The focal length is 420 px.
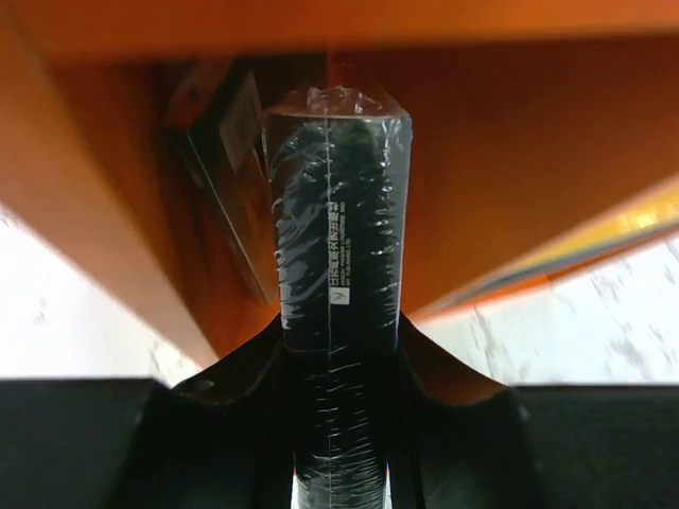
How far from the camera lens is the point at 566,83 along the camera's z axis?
0.515 feet

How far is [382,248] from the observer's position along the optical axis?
0.274 ft

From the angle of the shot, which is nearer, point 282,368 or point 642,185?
point 282,368

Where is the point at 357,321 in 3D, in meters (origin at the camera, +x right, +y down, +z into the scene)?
(0.002, 0.014, 0.089)

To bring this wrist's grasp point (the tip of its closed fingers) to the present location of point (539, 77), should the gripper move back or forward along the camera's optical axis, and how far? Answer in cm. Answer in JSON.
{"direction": "forward", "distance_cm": 1.9}

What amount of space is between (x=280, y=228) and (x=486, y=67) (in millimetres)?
163

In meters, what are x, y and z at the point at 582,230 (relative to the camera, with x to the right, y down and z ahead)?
(0.095, -0.010, 0.164)

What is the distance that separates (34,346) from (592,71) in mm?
388

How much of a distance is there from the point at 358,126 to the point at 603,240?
260 millimetres

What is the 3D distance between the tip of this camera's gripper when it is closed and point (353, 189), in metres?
0.079

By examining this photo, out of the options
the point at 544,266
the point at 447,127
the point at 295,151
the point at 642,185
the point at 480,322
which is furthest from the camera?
the point at 480,322

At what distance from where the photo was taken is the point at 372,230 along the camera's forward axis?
0.267 feet

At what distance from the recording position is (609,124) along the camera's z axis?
14.3 cm

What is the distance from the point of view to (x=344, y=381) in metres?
0.080

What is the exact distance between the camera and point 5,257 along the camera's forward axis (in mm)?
328

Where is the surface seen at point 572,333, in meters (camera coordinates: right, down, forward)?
(0.231, 0.079, 0.420)

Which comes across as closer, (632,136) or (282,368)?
(282,368)

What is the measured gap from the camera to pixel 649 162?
132mm

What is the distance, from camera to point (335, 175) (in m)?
0.076

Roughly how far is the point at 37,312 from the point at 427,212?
30.5cm

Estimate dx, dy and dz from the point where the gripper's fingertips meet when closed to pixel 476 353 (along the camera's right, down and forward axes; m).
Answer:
(0.125, 0.073, 0.240)

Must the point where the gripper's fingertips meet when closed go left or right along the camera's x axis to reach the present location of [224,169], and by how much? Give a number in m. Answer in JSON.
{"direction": "left", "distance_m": 0.048}

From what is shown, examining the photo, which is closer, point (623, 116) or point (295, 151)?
point (295, 151)

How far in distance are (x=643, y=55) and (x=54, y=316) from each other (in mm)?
391

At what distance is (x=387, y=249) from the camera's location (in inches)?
3.30

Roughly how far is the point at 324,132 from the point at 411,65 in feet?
0.673

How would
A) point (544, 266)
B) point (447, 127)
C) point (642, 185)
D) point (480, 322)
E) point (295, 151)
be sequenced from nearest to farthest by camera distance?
point (295, 151) → point (642, 185) → point (447, 127) → point (544, 266) → point (480, 322)
